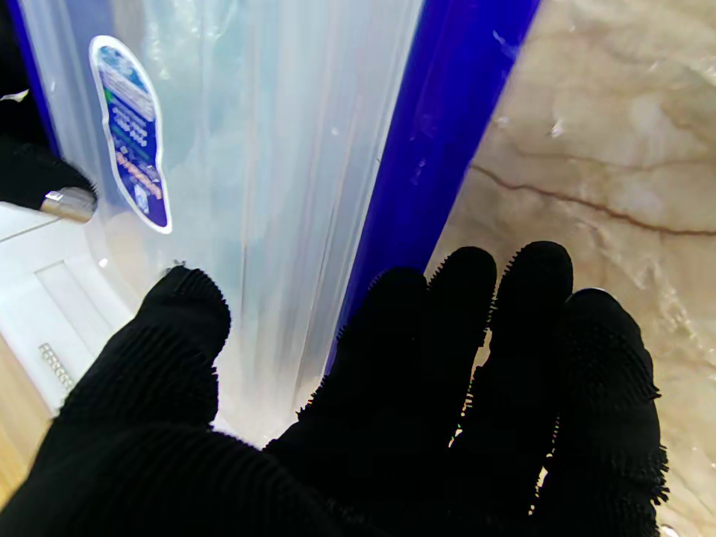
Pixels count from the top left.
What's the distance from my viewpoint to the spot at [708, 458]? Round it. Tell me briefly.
About 0.12 metres from the camera.
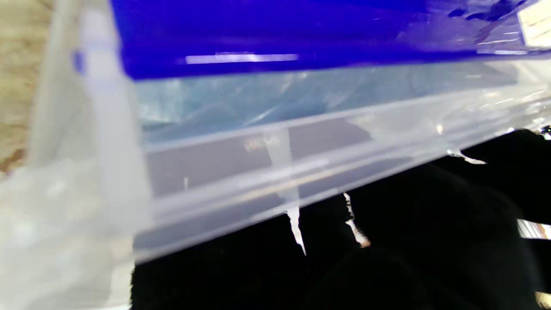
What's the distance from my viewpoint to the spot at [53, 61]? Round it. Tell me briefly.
About 0.07 metres from the camera.
